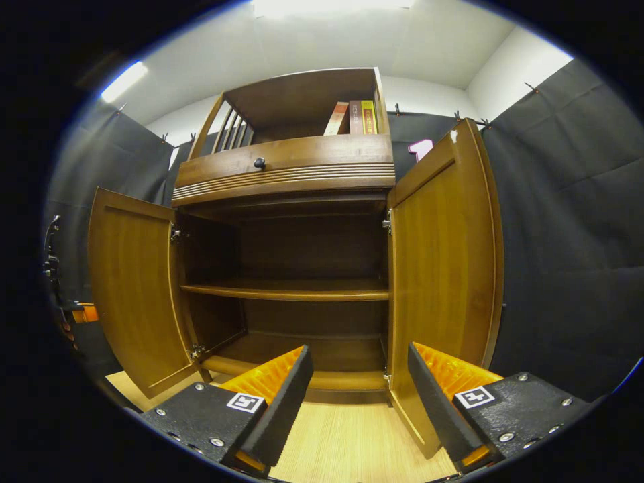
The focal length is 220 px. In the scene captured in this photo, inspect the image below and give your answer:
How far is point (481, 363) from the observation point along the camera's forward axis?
10.0cm

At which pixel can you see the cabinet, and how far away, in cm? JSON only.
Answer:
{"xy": [288, 168], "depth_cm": 39.6}

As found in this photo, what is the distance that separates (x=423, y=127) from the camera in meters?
0.915

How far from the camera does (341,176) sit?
1.239 feet

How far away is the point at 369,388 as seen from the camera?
375 millimetres

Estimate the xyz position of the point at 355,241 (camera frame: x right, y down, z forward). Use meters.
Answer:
(0.125, 0.001, 0.787)

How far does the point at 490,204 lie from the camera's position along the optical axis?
0.109 m

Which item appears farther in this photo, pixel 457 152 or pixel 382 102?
pixel 382 102

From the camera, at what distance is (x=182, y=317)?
0.446 m

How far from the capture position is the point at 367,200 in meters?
0.411

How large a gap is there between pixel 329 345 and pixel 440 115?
56.62 inches

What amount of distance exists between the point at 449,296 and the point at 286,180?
34.9 cm

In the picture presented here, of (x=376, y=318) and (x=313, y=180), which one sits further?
(x=376, y=318)

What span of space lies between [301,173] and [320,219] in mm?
420

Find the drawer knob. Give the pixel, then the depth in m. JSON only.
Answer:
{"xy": [259, 162], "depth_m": 0.390}

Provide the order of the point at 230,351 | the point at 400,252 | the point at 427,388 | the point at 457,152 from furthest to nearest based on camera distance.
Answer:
the point at 230,351 > the point at 400,252 > the point at 457,152 > the point at 427,388

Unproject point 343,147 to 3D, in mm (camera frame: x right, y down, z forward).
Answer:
(36, -212, 387)

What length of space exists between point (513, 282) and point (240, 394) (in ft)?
3.566

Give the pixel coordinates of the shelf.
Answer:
(286,289)

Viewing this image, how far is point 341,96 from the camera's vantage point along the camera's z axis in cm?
63.8
